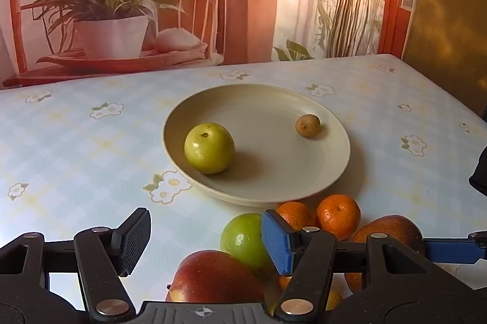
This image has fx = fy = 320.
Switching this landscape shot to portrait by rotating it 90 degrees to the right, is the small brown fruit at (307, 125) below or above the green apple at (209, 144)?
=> below
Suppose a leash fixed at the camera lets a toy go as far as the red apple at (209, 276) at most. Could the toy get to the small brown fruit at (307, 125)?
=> no
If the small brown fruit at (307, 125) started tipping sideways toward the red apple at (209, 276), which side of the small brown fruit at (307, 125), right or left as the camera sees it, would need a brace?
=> left
